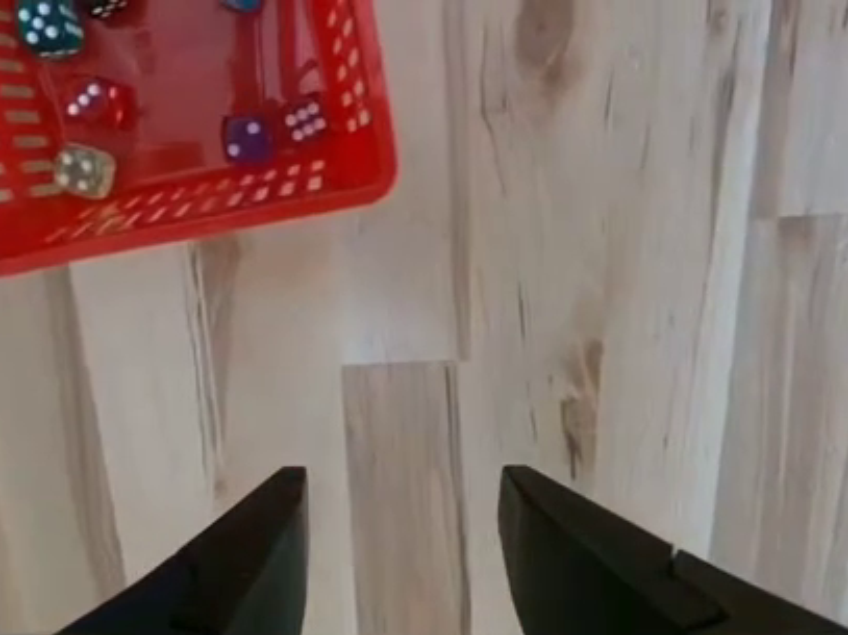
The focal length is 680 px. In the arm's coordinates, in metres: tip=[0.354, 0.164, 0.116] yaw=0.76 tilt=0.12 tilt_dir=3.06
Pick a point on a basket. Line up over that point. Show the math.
Basket: at (213, 63)
Going straight down, the gripper lands at: (410, 331)
Gap right in the image ≈ -0.061 m
Gap up in the image ≈ 0.083 m
Image right, in the arm's axes = (cos(yaw), sin(yaw)) = (cos(0.76), sin(0.76)) = (0.725, 0.689)
Image up, in the arm's axes = (-sin(yaw), cos(yaw)) = (-0.689, 0.725)
Move = gap right × image right + gap up × image up = -0.061 × (0.725, 0.689) + 0.083 × (-0.689, 0.725) = (-0.101, 0.018) m
Goal = tip + move = (0.354, 0.164) + (-0.101, 0.018) = (0.253, 0.182) m
Distance to move = √((-0.101)² + 0.018²) = 0.103 m
Already lined up (within 0.02 m)? 0.103 ≥ 0.02, so no
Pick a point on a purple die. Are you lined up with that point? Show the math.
Purple die: at (248, 148)
Going straight down, the gripper lands at: (410, 331)
Gap right in the image ≈ -0.049 m
Gap up in the image ≈ 0.057 m
Image right, in the arm's axes = (cos(yaw), sin(yaw)) = (cos(0.76), sin(0.76)) = (0.725, 0.689)
Image up, in the arm's axes = (-sin(yaw), cos(yaw)) = (-0.689, 0.725)
Move = gap right × image right + gap up × image up = -0.049 × (0.725, 0.689) + 0.057 × (-0.689, 0.725) = (-0.075, 0.008) m
Goal = tip + move = (0.354, 0.164) + (-0.075, 0.008) = (0.279, 0.172) m
Distance to move = √((-0.075)² + 0.008²) = 0.075 m
Lined up (within 0.02 m)? 0.075 ≥ 0.02, so no
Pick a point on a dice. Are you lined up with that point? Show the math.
Dice: at (88, 167)
Going straight down, the gripper lands at: (410, 331)
Gap right in the image ≈ -0.097 m
Gap up in the image ≈ 0.052 m
Image right, in the arm's axes = (cos(yaw), sin(yaw)) = (cos(0.76), sin(0.76)) = (0.725, 0.689)
Image up, in the arm's axes = (-sin(yaw), cos(yaw)) = (-0.689, 0.725)
Move = gap right × image right + gap up × image up = -0.097 × (0.725, 0.689) + 0.052 × (-0.689, 0.725) = (-0.106, -0.029) m
Goal = tip + move = (0.354, 0.164) + (-0.106, -0.029) = (0.248, 0.135) m
Distance to move = √((-0.106)² + (-0.029)²) = 0.110 m
Lined up (within 0.02 m)? 0.110 ≥ 0.02, so no
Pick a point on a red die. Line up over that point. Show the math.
Red die: at (96, 100)
Going straight down, the gripper lands at: (410, 331)
Gap right in the image ≈ -0.092 m
Gap up in the image ≈ 0.071 m
Image right, in the arm's axes = (cos(yaw), sin(yaw)) = (cos(0.76), sin(0.76)) = (0.725, 0.689)
Image up, in the arm's axes = (-sin(yaw), cos(yaw)) = (-0.689, 0.725)
Move = gap right × image right + gap up × image up = -0.092 × (0.725, 0.689) + 0.071 × (-0.689, 0.725) = (-0.116, -0.012) m
Goal = tip + move = (0.354, 0.164) + (-0.116, -0.012) = (0.238, 0.152) m
Distance to move = √((-0.116)² + (-0.012)²) = 0.117 m
Already lined up (within 0.02 m)? 0.117 ≥ 0.02, so no
